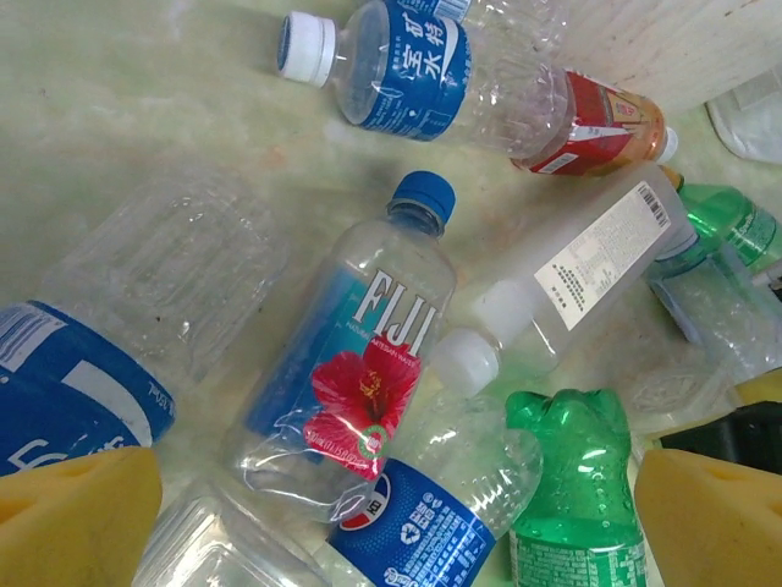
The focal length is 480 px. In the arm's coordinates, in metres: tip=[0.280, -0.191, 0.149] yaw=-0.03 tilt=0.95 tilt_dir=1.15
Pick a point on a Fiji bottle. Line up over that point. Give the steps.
Fiji bottle: at (308, 443)
Where the gripper would land: (281, 449)
Offset right in the image ~ 0.009 m
Offset up in the image ~ 0.002 m
Image right, in the arm's axes = (cos(yaw), sin(yaw)) = (cos(-0.03), sin(-0.03)) = (1.000, -0.030)
Image up, in the arm's axes = (-sin(yaw), cos(yaw)) = (0.030, 1.000)
Move = offset right * image right + offset up * image up = 0.009 * (1.000, -0.030) + 0.002 * (0.030, 1.000) = (0.009, 0.002) m
New position = tip + move = (0.280, -0.191) + (0.009, 0.002) = (0.289, -0.189) m
Distance to move = sqrt(0.009**2 + 0.002**2) = 0.009 m
Already lined up (within 0.02 m)? 0.009 < 0.02, so yes
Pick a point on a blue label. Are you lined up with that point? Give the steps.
Blue label: at (413, 538)
Where the gripper would land: (281, 449)
Offset right in the image ~ 0.050 m
Offset up in the image ~ -0.030 m
Image right, in the arm's axes = (cos(yaw), sin(yaw)) = (cos(-0.03), sin(-0.03)) = (1.000, -0.030)
Image up, in the arm's axes = (-sin(yaw), cos(yaw)) = (0.030, 1.000)
Move = offset right * image right + offset up * image up = 0.050 * (1.000, -0.030) + (-0.030) * (0.030, 1.000) = (0.049, -0.032) m
New position = tip + move = (0.280, -0.191) + (0.049, -0.032) = (0.329, -0.223) m
Distance to move = sqrt(0.049**2 + (-0.032)**2) = 0.059 m
Lined up (within 0.02 m)? 0.059 >= 0.02, so no
